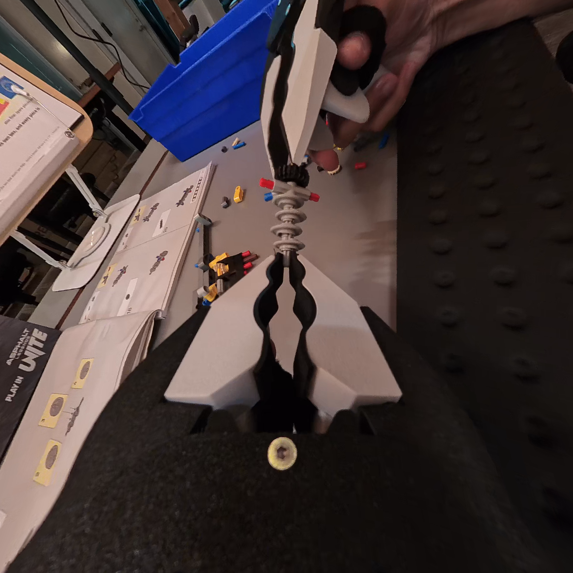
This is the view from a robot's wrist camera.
### What distance is the point at (x=341, y=140) from the camera at?
[A] 208 millimetres [B] 301 millimetres [C] 144 millimetres [D] 100 millimetres
A

### Is the point at (x=22, y=509) set back farther from the camera than the point at (x=164, y=365)?
[A] Yes [B] No
A

### Would you say the point at (x=389, y=115) lies more than 110 millimetres from where the camera is?
[A] Yes [B] No
A

